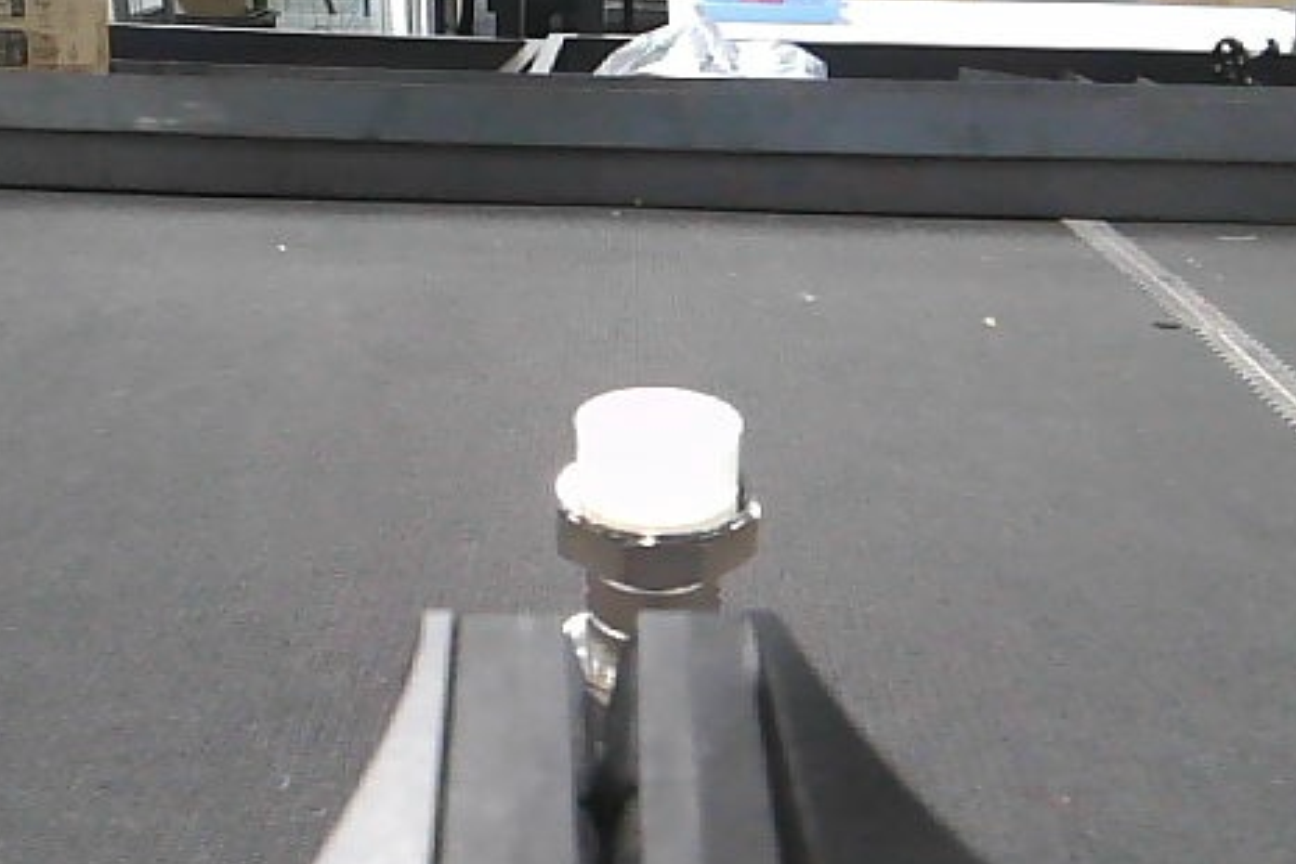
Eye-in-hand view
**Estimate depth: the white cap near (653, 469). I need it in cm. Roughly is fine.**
28

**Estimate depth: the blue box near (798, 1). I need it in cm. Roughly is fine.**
218

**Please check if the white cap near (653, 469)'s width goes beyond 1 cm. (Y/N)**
Y

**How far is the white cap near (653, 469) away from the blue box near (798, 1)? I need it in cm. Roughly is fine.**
201

